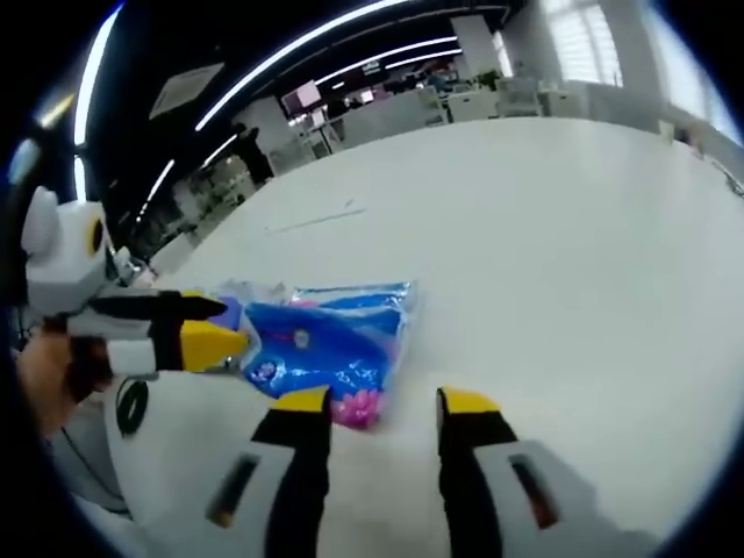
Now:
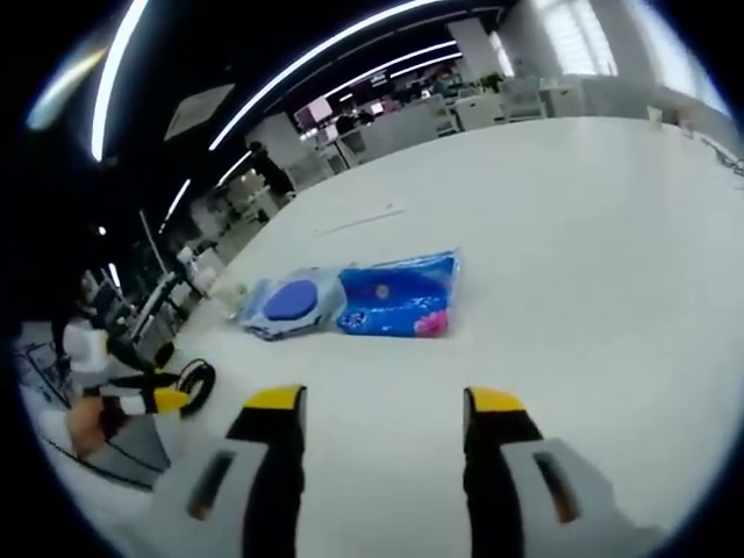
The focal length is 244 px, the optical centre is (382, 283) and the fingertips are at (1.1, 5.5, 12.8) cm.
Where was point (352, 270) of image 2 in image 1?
[265, 305]
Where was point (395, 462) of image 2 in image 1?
out of view
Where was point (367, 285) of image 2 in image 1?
[283, 328]
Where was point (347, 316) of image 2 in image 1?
[257, 366]
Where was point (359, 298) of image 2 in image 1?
[274, 342]
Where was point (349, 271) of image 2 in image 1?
[260, 307]
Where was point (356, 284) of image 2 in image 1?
[268, 324]
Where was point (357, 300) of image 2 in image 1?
[271, 345]
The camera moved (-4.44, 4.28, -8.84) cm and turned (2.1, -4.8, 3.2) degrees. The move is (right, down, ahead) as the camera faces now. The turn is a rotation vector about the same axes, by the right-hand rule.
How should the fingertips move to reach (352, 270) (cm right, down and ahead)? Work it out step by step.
In image 1: (265, 305)
Lens distortion: too large to triangulate
Depth by eye: about 26.7 cm
Right of the camera = (x - centre x) * depth / focal length = (352 - 382) * 26.7 / 244 = -3.3 cm
Down from the camera = (y - centre y) * depth / focal length = (270 - 283) * 26.7 / 244 = -1.4 cm
Offset = (right, down, depth) - fingertips = (-3.3, -1.4, 26.7) - (1.1, 5.5, 12.8) = (-4.4, -6.9, 13.9) cm
Is that point where the fingertips would close? no
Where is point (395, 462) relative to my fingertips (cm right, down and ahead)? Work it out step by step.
In image 1: out of view, so can't triangulate
Depth by eye: about 14.1 cm
Right of the camera: about 0.9 cm
Down from the camera: about 12.9 cm
Offset = (right, down, depth) - fingertips = (0.9, 12.9, 14.1) - (1.1, 5.5, 12.8) = (-0.2, 7.4, 1.3) cm
Is that point where the fingertips would close? no
